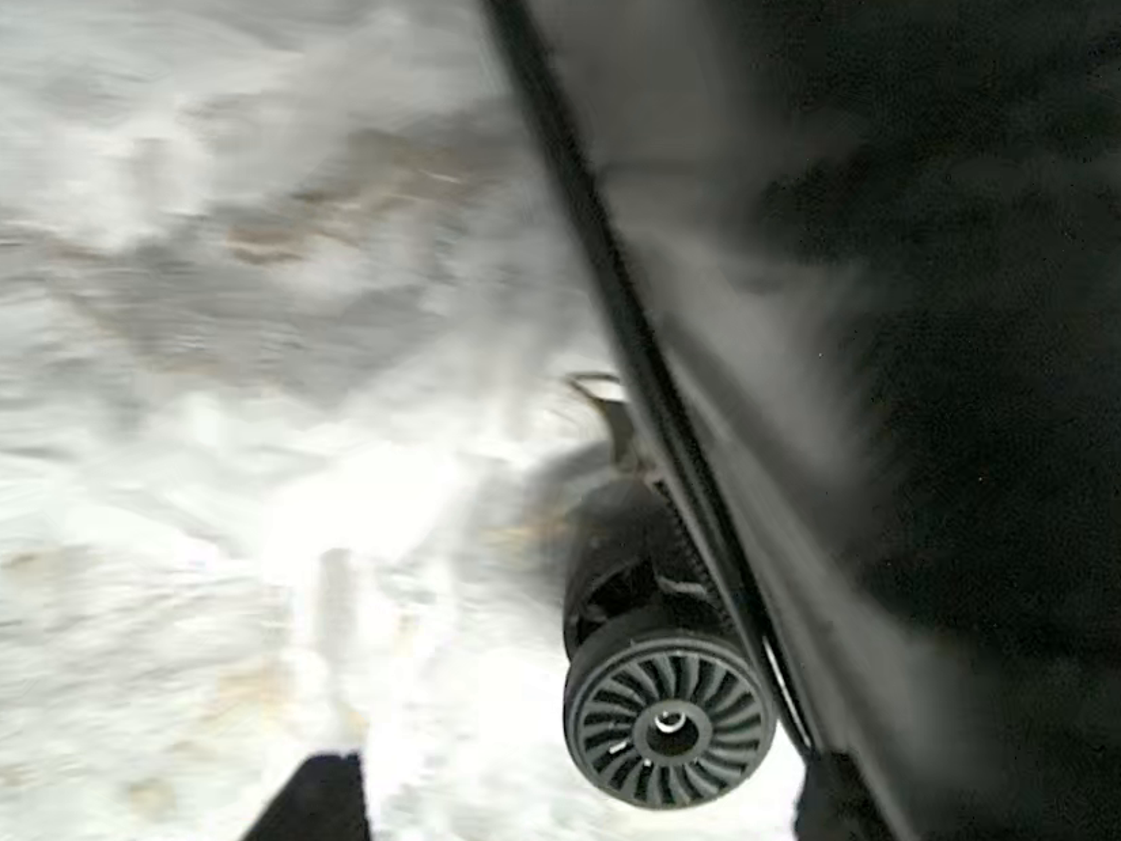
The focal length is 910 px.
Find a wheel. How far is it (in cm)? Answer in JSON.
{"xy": [667, 719], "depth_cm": 21.6}
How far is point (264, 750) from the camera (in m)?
0.266
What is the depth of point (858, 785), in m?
0.089
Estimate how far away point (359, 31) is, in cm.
23.6
